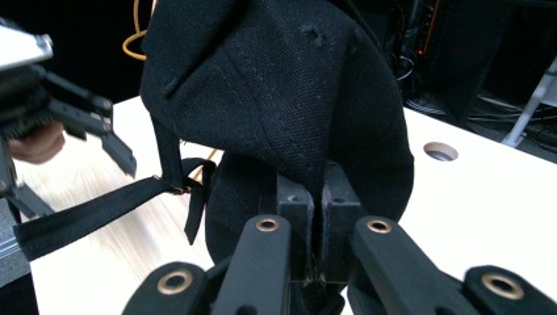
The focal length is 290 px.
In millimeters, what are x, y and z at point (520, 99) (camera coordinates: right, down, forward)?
(1511, -363, 1762)

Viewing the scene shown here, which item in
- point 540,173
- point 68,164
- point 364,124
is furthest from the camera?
point 68,164

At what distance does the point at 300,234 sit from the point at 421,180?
1.185ft

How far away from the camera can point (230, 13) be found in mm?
86

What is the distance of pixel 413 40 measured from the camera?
68.66 inches

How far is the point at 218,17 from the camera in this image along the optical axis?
0.284 ft

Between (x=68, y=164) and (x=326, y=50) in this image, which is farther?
(x=68, y=164)

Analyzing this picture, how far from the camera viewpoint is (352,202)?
0.076m

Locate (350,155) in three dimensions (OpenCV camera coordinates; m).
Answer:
(0.030, -0.001, 0.118)

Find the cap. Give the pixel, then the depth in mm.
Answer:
(276, 84), 85 mm

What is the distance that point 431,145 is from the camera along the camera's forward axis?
45.6 cm

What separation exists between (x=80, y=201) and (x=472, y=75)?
1610 mm

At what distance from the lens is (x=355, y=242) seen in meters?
0.070

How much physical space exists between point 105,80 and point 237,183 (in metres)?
1.229

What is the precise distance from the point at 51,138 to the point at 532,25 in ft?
7.147

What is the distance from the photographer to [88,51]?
1038 mm

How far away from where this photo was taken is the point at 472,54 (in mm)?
1370
